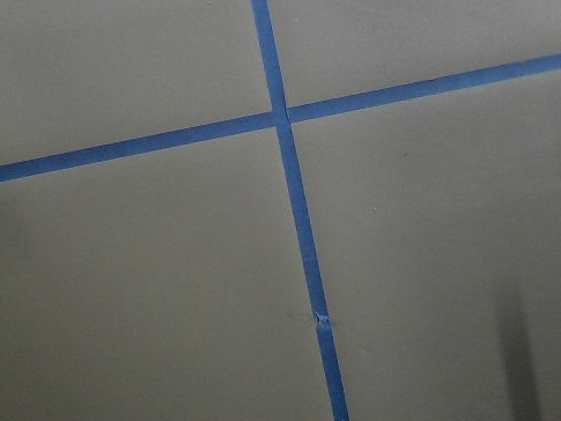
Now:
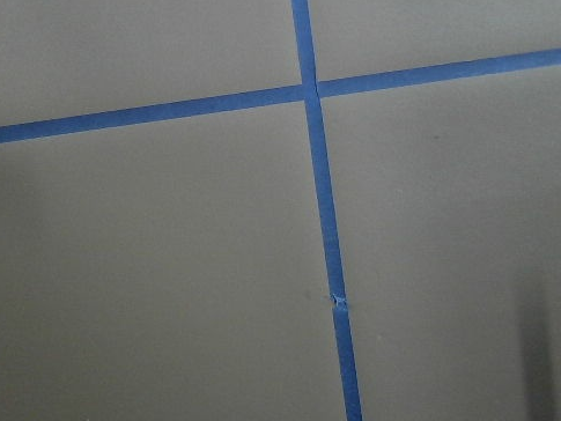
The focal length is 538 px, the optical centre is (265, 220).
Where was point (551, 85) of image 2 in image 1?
[513, 97]
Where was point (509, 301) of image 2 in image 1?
[487, 309]
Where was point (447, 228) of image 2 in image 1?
[422, 242]
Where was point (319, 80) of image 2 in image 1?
[289, 106]
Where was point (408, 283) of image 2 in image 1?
[388, 298]
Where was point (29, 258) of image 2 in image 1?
[17, 295]
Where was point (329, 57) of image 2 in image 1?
[297, 83]
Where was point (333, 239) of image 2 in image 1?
[312, 259]
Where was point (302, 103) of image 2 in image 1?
[274, 129]
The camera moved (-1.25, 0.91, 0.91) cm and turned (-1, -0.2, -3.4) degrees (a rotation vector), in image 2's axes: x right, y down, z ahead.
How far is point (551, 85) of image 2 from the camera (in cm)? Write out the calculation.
Match in image 1: (513, 97)
Lens distortion: small
Corrected for the turn = (513, 97) rotated by (1, 0.2, 3.4) degrees = (523, 102)
Parallax in x = 523 - 551 = -28 px
Pixels from centre = 523 - 265 = 258 px
Depth = (focal length * move right - pixels from centre * move ahead) / parallax = (538 * (-1.25) - 258 * 0.91) / (-28) = (-672.5 - 234.78) / (-28) = -907.28 / (-28) = 32.4 cm
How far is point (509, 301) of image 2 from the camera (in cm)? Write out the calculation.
Match in image 1: (487, 309)
Lens distortion: small
Corrected for the turn = (487, 309) rotated by (1, 0.2, 3.4) degrees = (483, 313)
Parallax in x = 483 - 509 = -26 px
Pixels from centre = 483 - 265 = 218 px
Depth = (focal length * move right - pixels from centre * move ahead) / parallax = (538 * (-1.25) - 218 * 0.91) / (-26) = (-672.5 - 198.38) / (-26) = -870.88 / (-26) = 33.5 cm
